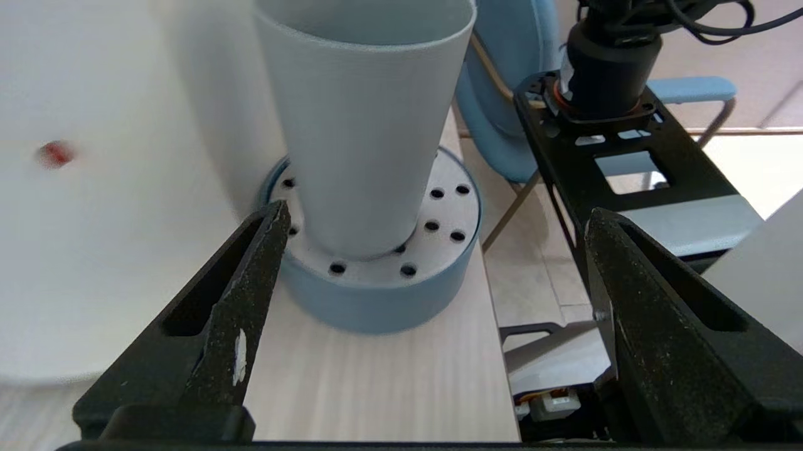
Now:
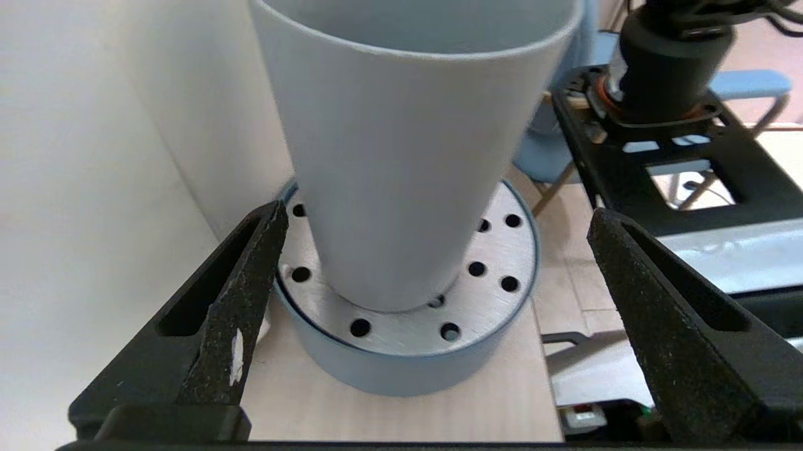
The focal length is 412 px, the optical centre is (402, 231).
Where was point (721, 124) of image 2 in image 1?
[659, 120]
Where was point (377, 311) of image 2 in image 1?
[351, 258]
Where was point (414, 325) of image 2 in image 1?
[380, 267]
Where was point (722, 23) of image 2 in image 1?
[648, 32]
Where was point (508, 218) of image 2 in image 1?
[459, 187]
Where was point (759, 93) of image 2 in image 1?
[708, 96]
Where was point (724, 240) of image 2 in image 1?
[657, 215]
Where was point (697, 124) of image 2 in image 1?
[637, 120]
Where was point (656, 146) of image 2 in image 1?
[603, 140]
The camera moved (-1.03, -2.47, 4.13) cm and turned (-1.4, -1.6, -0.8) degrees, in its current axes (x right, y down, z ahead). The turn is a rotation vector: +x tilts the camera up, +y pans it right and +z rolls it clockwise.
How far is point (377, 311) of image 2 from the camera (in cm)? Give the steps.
Match in image 1: (351, 258)
Lens distortion: small
Without the rotation = (351, 258) rotated by (1.4, 1.6, 0.8) degrees = (362, 247)
Disparity in y = 247 - 311 = -64 px
Pixels from centre = 247 - 231 = 16 px
Depth = (focal length · move down - pixels from centre · move ahead) / disparity = (412 · (-2.47) - 16 · 4.13) / (-64) = (-1017.64 - 66.08) / (-64) = -1083.72 / (-64) = 16.9 cm
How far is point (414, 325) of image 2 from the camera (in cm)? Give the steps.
Match in image 1: (380, 267)
Lens distortion: small
Without the rotation = (380, 267) rotated by (1.4, 1.6, 0.8) degrees = (391, 257)
Disparity in y = 257 - 325 = -68 px
Pixels from centre = 257 - 231 = 26 px
Depth = (focal length · move down - pixels from centre · move ahead) / disparity = (412 · (-2.47) - 26 · 4.13) / (-68) = (-1017.64 - 107.38) / (-68) = -1125.02 / (-68) = 16.5 cm
